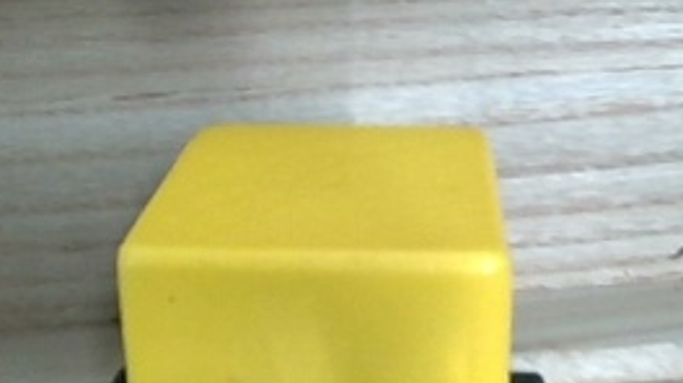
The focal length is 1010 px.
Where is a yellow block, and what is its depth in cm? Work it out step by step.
Location: (311, 273)
Opposite edges: (128, 353), (508, 353)
Size in the image = 508 − 128 = 380 px
True size ≈ 5.0 cm
Distance = focal length × true size / size in the image = 1010 × 5.0 / 380 = 13.3 cm
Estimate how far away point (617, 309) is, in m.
0.243
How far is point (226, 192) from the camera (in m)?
0.147
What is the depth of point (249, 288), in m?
0.128
